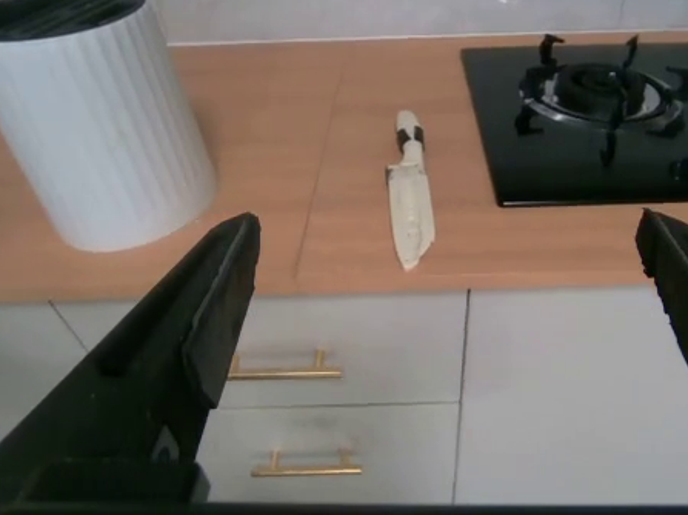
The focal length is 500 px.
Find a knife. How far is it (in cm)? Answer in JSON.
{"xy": [408, 206], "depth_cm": 48.1}
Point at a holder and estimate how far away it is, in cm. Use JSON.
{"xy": [83, 112], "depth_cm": 37.6}
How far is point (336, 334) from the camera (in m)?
0.498
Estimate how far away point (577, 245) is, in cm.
45.7
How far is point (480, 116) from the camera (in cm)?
63.2
